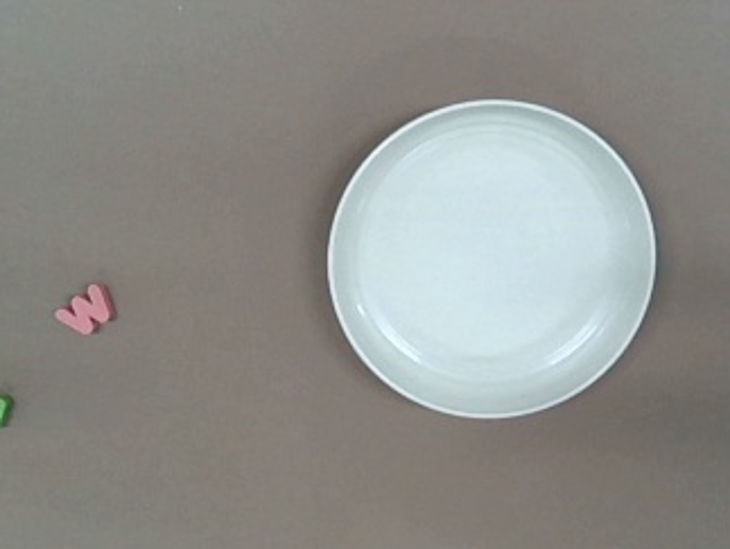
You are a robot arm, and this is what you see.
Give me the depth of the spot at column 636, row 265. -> The distance from the camera to the spot at column 636, row 265 is 20.6 inches.
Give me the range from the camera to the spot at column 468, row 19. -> In this image, the depth of the spot at column 468, row 19 is roughly 20.2 inches.
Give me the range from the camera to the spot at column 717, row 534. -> The range from the camera to the spot at column 717, row 534 is 23.1 inches.
